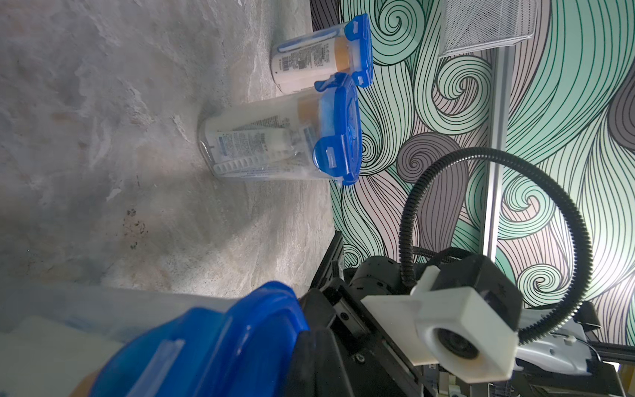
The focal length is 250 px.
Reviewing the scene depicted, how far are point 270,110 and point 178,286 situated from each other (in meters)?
0.159

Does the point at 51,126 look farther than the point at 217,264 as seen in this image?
No

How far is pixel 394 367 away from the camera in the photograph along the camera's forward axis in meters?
0.157

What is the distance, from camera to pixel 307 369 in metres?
0.073

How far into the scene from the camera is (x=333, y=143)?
0.656 ft

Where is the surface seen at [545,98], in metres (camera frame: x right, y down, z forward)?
(0.502, -0.207, 0.564)

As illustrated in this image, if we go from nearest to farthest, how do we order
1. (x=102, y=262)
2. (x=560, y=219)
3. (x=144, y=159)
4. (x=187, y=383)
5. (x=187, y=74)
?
1. (x=187, y=383)
2. (x=102, y=262)
3. (x=144, y=159)
4. (x=187, y=74)
5. (x=560, y=219)

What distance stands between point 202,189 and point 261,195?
0.101 meters

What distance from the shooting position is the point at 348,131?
204mm

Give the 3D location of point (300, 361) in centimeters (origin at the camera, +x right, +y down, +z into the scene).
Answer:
(-0.5, 4.5, 7.5)

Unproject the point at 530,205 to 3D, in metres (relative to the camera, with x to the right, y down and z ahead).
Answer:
(0.530, 0.014, 0.638)

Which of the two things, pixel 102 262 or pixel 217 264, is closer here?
pixel 102 262

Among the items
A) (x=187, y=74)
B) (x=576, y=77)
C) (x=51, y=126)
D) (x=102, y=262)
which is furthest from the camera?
(x=576, y=77)

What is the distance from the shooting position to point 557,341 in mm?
279

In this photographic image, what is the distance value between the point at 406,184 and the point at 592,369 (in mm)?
480

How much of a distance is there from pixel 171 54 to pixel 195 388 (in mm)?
219

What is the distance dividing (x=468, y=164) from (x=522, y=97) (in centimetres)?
16.9

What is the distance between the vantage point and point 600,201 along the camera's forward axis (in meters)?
0.598

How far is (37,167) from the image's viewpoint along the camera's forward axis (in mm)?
124

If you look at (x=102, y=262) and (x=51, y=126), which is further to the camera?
(x=102, y=262)

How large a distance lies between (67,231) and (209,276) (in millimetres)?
119

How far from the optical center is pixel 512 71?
55.9 cm

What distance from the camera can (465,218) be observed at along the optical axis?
0.693 metres
